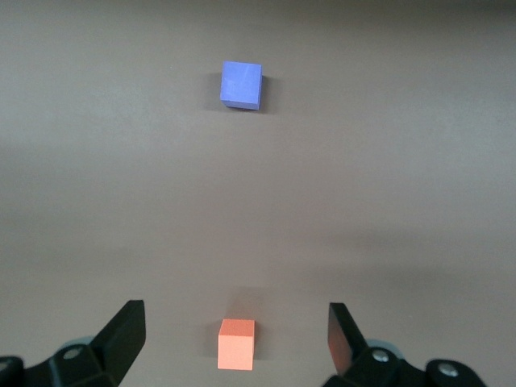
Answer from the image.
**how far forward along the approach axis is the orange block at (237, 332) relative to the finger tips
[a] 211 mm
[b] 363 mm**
b

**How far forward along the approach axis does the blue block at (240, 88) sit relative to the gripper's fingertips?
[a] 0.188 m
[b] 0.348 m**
b

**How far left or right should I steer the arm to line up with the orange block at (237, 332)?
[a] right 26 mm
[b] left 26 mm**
b

